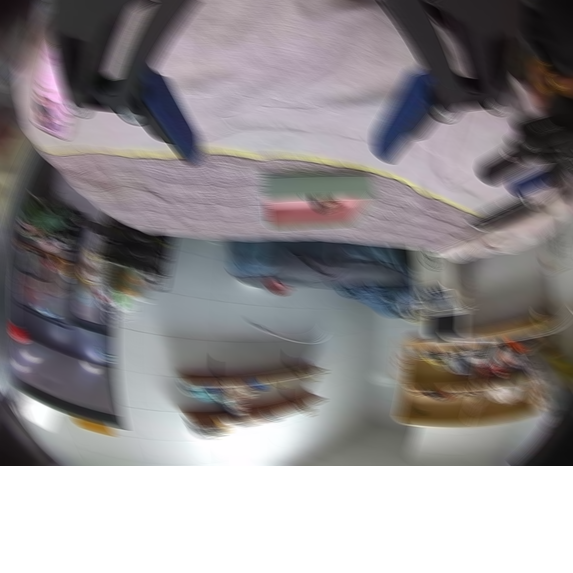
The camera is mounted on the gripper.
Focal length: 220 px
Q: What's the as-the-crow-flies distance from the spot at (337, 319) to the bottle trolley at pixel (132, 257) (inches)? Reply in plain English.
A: Close to 82 inches.
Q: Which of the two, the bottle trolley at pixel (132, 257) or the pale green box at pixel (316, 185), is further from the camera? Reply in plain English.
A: The bottle trolley is farther.
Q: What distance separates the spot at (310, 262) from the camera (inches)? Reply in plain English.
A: Looks like 44 inches.
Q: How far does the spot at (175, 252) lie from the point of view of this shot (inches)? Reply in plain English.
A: Close to 54 inches.
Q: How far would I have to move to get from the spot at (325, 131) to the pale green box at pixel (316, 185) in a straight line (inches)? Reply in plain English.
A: Approximately 4 inches.
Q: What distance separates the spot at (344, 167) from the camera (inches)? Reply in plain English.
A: The depth is 15 inches.
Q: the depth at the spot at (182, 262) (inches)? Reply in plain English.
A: Somewhere near 54 inches.
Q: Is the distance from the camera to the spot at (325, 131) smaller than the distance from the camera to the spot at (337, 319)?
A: Yes
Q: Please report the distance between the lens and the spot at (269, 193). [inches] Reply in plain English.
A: The depth is 14 inches.
